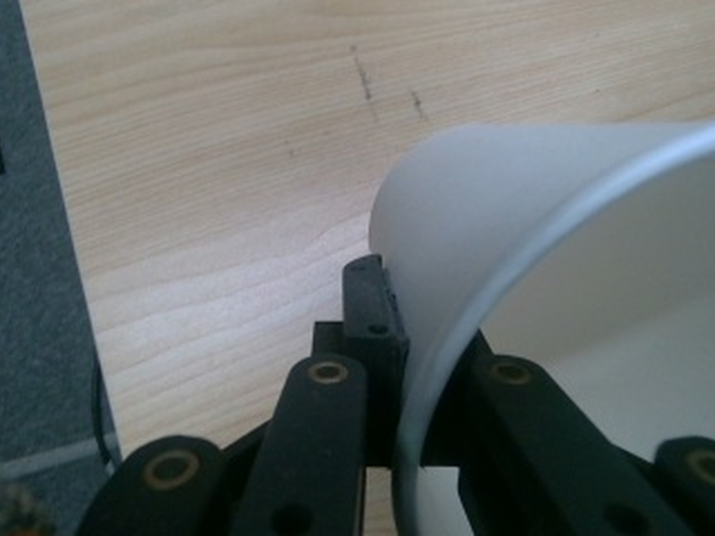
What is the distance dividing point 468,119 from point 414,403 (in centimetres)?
18.5

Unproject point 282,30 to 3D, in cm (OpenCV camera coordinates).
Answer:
(-3.7, -11.8, 23.7)

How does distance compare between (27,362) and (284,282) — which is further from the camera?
(27,362)

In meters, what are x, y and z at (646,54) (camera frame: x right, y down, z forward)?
(0.139, -0.103, 0.238)

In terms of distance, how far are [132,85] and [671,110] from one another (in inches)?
10.11

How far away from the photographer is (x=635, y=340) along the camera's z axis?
6.26 inches

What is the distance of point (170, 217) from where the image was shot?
21.7 cm

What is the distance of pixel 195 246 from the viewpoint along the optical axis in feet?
0.705

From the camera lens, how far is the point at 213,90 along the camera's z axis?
0.230 metres

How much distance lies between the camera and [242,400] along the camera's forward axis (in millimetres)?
203

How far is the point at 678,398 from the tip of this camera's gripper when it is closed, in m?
0.105

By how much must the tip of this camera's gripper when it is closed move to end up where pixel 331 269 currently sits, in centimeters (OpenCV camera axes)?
(-1.7, -0.6, 10.3)

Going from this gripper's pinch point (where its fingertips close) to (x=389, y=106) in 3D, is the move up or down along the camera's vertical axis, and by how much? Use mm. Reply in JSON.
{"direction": "up", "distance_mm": 83}

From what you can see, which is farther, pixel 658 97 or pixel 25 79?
pixel 25 79

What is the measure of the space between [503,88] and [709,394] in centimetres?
15.5

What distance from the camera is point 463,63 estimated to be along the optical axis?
235mm

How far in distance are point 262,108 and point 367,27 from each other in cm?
6.6

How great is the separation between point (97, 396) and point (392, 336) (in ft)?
3.140

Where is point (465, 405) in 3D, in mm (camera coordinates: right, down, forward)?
(17, 22, 77)

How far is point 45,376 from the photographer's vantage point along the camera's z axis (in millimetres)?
873

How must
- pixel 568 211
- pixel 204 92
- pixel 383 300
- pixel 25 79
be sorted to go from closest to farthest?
pixel 568 211, pixel 383 300, pixel 204 92, pixel 25 79

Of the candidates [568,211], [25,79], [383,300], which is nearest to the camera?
[568,211]

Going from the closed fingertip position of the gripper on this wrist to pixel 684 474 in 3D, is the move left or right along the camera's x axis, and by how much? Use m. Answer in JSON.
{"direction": "right", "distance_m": 0.033}

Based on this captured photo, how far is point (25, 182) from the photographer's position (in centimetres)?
93.2

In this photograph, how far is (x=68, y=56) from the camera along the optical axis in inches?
9.16

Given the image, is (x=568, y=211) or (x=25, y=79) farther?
(x=25, y=79)

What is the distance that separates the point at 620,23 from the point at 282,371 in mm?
233
